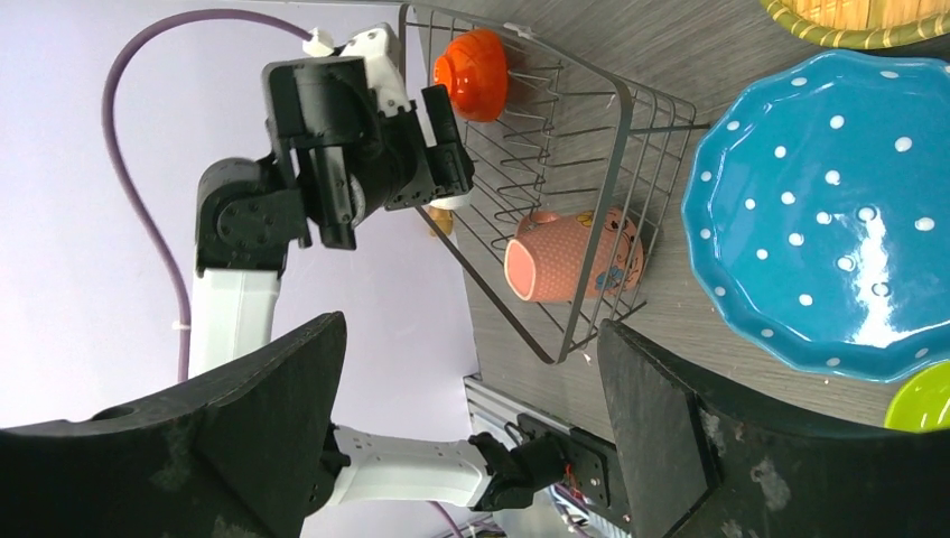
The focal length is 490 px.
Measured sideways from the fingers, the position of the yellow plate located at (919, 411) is 10.0 inches right.
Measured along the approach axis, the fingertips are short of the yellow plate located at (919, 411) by 1.2 inches.
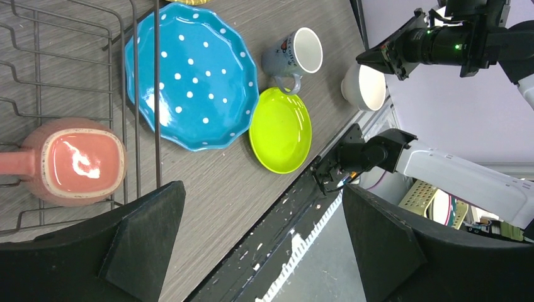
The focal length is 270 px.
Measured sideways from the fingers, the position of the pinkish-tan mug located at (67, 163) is 5.2 inches left.
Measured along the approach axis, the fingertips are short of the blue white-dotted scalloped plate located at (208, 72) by 10.2 inches.
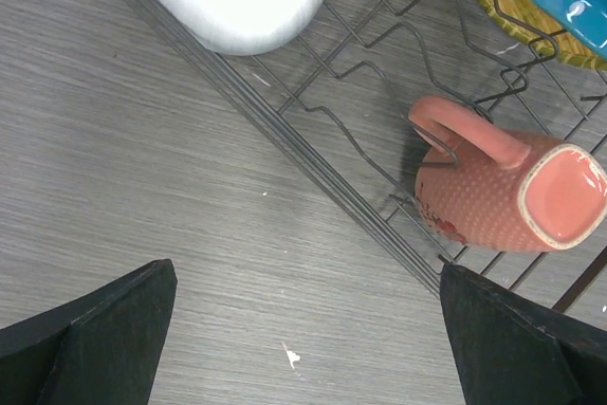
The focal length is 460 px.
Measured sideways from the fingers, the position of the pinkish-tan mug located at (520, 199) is 4.3 inches right.
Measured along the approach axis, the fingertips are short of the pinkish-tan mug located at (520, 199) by 2.9 inches.
